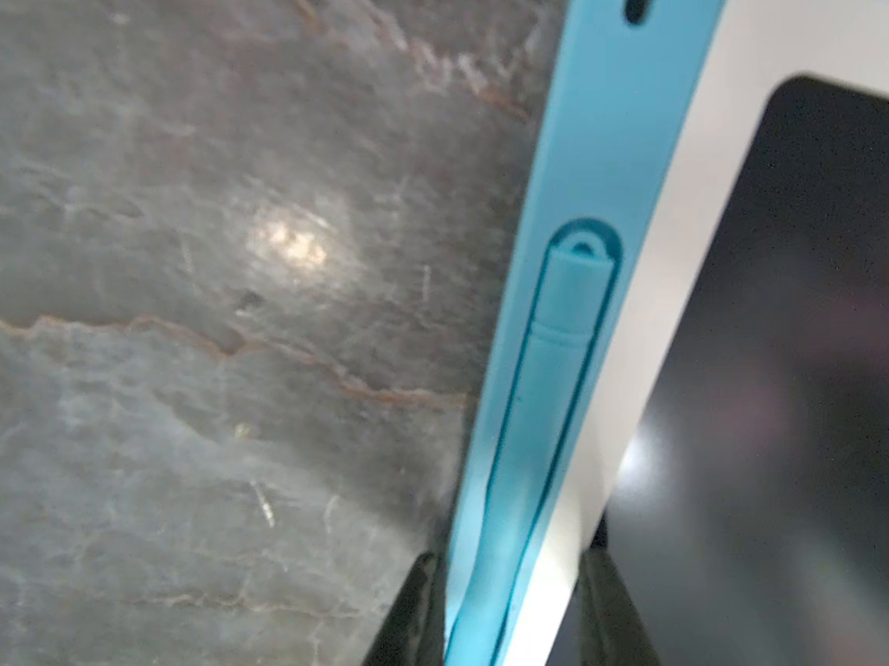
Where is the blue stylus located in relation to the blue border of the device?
The blue stylus is in a fitted recess in the blue border.
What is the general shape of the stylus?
Long, slender and roughly cylindrical
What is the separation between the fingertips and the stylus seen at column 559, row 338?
4.9 centimetres
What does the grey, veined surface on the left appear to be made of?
It appears to be made of marble or a similar stone.
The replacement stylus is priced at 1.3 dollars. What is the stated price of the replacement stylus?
The stated price of the replacement stylus is 1.3 dollars.
